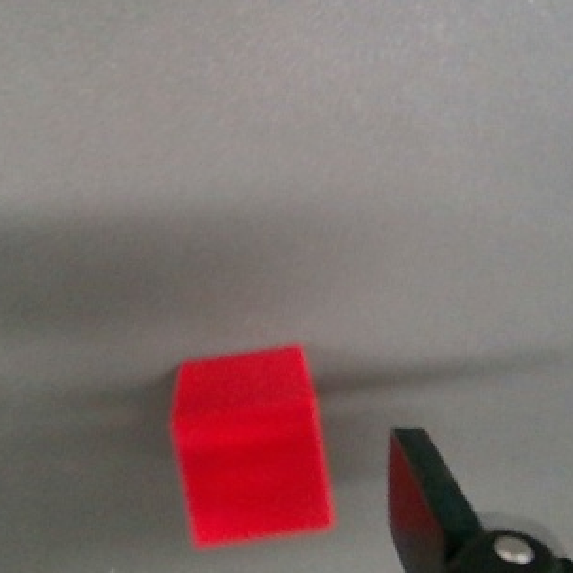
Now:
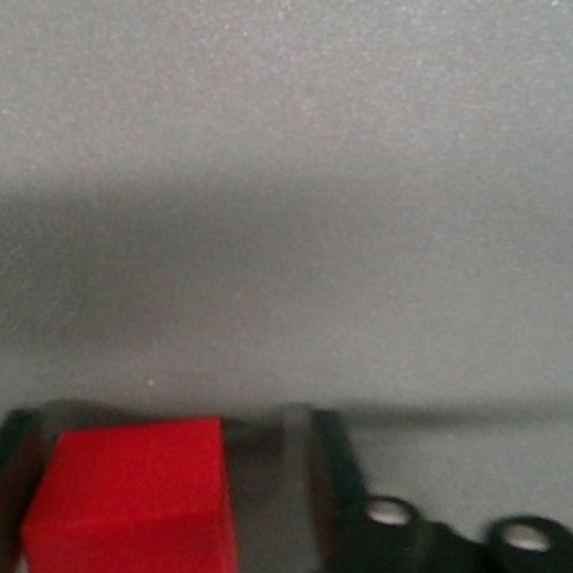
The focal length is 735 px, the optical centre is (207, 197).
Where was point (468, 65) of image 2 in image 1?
[478, 64]
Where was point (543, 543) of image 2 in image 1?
on the gripper
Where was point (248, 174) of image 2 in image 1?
[310, 159]
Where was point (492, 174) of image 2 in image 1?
[502, 149]
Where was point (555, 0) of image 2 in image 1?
[544, 10]
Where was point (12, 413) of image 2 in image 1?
on the gripper
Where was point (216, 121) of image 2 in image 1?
[283, 119]
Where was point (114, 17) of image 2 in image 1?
[201, 44]
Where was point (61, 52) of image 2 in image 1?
[162, 72]
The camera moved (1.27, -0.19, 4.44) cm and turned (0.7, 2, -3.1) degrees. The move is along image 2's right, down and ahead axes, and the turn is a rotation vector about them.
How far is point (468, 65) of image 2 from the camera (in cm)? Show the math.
Same point in image 1: (478, 64)
Lens distortion: small
Corrected for the turn = (478, 64) rotated by (-0.7, -2, 3.1) degrees = (455, 89)
Shift in y = 89 - 65 = 24 px
Pixels from centre = 89 - 197 = -108 px
Depth = (focal length × move down - pixels from centre × move ahead) / shift = (735 × (-0.19) - (-108) × 4.44) / 24 = (-139.65 - (-479.52)) / 24 = 339.87 / 24 = 14.2 cm
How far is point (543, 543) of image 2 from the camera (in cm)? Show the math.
Same point in image 1: it moves with the camera, so can't triangulate
Depth ≈ 10.1 cm
